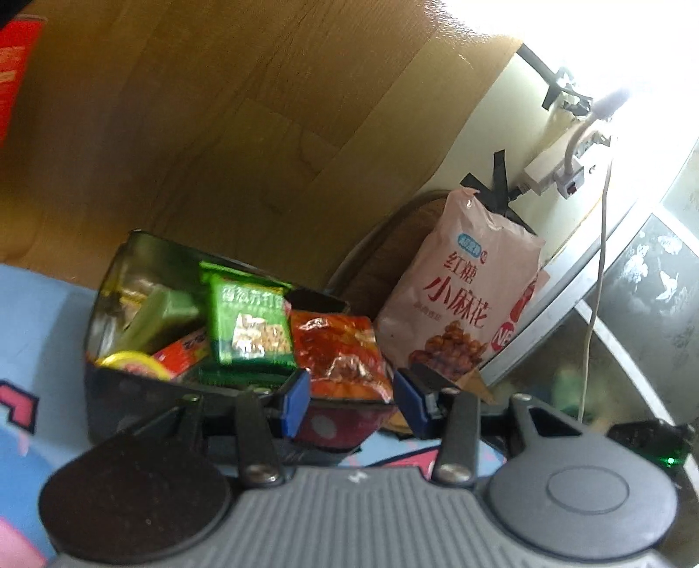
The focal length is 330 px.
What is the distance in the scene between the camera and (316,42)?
0.573 ft

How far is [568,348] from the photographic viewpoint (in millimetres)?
551

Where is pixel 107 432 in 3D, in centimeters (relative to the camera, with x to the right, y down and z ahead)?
(-13.6, 7.2, 12.7)

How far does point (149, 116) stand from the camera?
6.69 inches

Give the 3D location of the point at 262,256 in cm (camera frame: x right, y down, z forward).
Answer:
(-9.3, -4.3, 30.6)

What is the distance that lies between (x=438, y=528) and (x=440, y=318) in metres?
0.310

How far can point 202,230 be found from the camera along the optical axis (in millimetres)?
258

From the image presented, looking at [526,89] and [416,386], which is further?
[526,89]

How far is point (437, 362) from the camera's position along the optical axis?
37.3 cm

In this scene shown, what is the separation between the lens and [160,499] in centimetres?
4.6

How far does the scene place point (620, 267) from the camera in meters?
0.486

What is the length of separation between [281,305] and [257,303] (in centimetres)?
1.9

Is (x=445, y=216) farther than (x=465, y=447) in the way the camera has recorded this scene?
Yes

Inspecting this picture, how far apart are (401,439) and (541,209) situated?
0.390 meters

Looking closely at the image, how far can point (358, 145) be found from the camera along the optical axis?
246mm

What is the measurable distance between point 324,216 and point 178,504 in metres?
0.278

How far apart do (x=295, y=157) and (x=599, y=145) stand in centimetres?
40.5

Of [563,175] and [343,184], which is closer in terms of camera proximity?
[343,184]

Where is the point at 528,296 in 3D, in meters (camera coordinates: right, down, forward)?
(0.230, -0.005, 0.396)

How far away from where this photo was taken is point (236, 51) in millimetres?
161

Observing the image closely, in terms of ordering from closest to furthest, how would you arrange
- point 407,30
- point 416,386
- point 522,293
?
1. point 416,386
2. point 407,30
3. point 522,293

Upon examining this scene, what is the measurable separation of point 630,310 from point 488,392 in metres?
0.332

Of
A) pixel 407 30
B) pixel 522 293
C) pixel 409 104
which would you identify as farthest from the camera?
pixel 522 293
